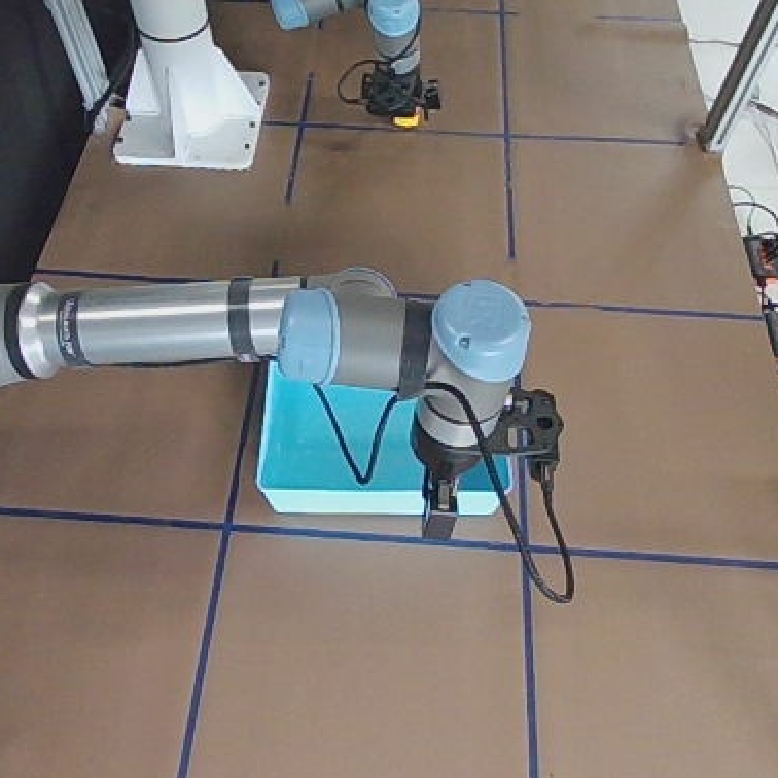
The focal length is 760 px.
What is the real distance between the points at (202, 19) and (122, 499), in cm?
78.8
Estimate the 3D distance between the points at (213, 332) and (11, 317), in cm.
18.7
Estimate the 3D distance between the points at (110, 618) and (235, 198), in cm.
72.7
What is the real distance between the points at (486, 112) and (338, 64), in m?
0.331
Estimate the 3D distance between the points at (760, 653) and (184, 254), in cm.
101.9
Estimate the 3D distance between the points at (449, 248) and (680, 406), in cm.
44.6
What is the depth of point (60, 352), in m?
0.725
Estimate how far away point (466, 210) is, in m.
1.351
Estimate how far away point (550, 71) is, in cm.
157.9
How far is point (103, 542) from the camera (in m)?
1.011
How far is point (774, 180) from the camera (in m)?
1.548
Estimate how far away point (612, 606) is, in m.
0.965
